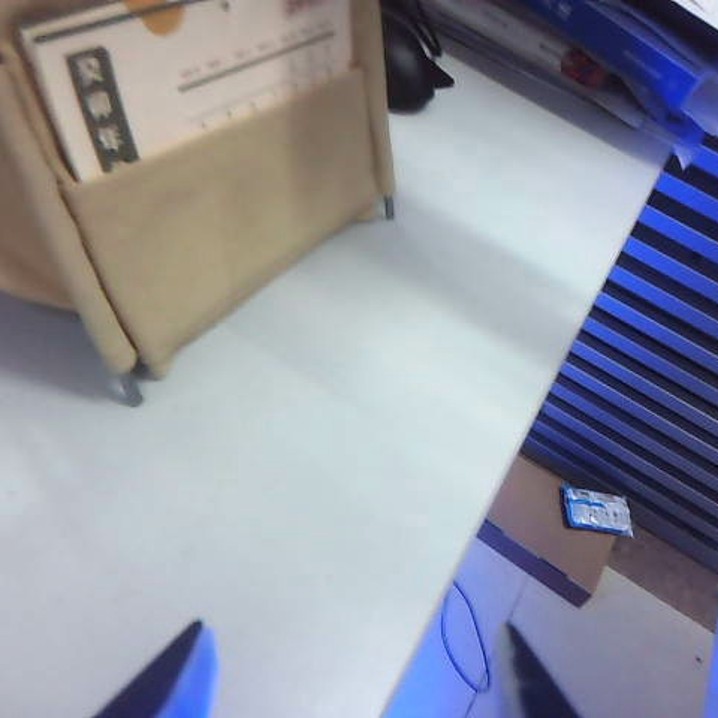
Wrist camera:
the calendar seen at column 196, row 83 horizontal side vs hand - Left
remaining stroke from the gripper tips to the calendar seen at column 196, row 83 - 21 centimeters
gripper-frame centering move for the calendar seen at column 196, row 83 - 8 centimeters left, then 5 centimeters up
